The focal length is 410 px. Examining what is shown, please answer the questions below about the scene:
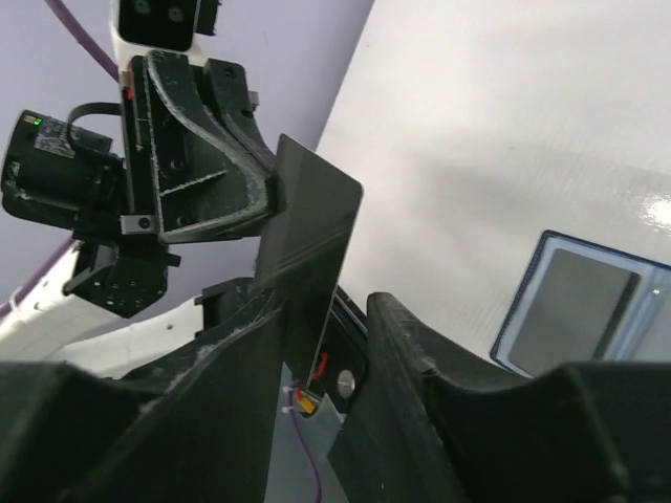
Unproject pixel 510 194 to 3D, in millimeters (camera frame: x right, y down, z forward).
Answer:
(140, -43, 325)

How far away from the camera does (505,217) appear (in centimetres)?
32.3

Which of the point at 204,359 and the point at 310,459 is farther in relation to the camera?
the point at 310,459

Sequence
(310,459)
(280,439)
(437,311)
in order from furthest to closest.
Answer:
(280,439) > (310,459) > (437,311)

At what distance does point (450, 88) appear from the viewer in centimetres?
41.3

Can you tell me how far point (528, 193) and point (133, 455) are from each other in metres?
0.321

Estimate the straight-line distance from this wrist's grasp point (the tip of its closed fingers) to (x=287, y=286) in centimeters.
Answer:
1.7

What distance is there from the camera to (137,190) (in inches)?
8.56

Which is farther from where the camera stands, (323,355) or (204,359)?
(323,355)

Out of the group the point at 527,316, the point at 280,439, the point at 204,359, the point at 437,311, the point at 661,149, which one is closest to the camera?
the point at 204,359

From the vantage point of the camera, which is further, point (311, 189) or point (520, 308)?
point (520, 308)

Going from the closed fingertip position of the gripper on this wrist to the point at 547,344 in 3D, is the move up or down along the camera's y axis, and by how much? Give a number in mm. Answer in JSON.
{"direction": "down", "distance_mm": 45}

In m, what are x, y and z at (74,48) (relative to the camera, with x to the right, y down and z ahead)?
(-0.331, -0.256, 0.523)

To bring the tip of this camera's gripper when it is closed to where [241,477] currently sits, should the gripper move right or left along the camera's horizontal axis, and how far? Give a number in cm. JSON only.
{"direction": "left", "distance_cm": 1.7}

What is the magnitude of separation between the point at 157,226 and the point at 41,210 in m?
0.102

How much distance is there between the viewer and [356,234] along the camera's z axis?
496 millimetres

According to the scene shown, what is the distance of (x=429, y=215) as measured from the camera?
1.301 ft

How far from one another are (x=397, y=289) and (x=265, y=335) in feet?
1.012

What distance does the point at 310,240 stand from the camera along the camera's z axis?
14.5 cm

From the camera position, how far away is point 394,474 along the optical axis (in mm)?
98

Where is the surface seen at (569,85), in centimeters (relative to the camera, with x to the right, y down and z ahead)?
(17.5, -12.1, 30.1)

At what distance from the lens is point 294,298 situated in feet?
0.504

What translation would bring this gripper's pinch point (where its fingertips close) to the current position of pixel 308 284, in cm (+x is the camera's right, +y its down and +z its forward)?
(-0.6, -0.6, -0.2)

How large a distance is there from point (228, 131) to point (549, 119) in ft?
0.807

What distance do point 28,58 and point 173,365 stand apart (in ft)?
1.991

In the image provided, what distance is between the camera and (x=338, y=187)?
5.20 inches

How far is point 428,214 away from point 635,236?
180 mm
